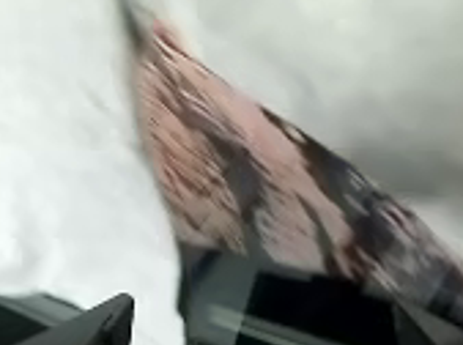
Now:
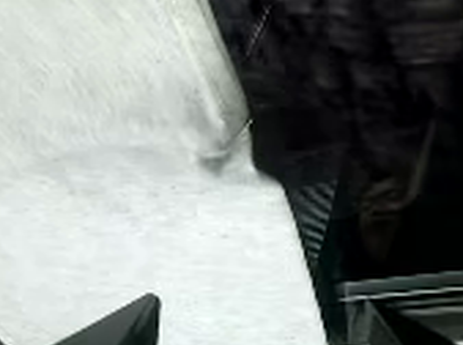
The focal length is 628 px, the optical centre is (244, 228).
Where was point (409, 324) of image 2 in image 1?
on the gripper
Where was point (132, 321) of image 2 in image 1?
on the gripper
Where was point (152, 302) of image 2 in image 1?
on the gripper
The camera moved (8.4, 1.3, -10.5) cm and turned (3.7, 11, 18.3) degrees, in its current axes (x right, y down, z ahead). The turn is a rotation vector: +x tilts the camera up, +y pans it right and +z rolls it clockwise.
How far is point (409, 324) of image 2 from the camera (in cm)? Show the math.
Same point in image 1: it moves with the camera, so can't triangulate
Estimated depth: about 14.4 cm
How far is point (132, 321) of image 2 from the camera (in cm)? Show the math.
Same point in image 1: it moves with the camera, so can't triangulate
Estimated depth: about 14.3 cm
